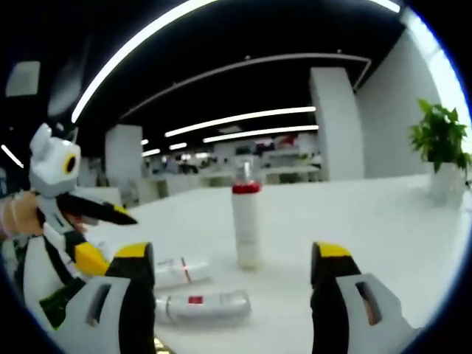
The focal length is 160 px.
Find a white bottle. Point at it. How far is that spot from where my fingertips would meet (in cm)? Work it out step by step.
Where the fingertips would meet: pixel (246, 239), depth ≈ 12.8 cm
White bottle: pixel (246, 188), depth ≈ 19.5 cm
Ahead = object depth - fingertip depth = 19.5 - 12.8 = 6.7 cm
Right of the fingertips ≈ 0.5 cm
Down from the fingertips ≈ -3.9 cm
Straight-line distance = sqrt(ahead^2 + right^2 + down^2) = sqrt(6.7^2 + 0.5^2 + (-3.9)^2) = 7.8 cm
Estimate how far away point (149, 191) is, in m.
3.308
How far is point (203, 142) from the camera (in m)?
5.115
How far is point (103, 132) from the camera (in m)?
3.581
